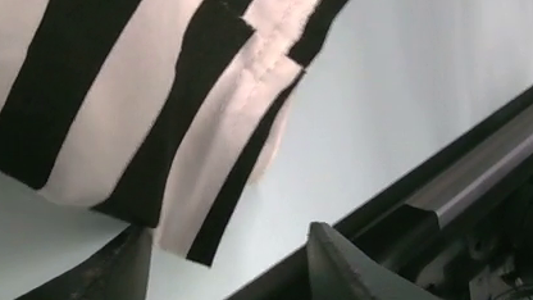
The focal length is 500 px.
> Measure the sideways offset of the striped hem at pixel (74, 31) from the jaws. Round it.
left 0.04 meters
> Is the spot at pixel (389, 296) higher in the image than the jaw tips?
no
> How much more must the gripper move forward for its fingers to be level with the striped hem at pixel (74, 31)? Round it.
0.03 meters
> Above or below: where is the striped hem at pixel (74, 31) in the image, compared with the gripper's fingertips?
above
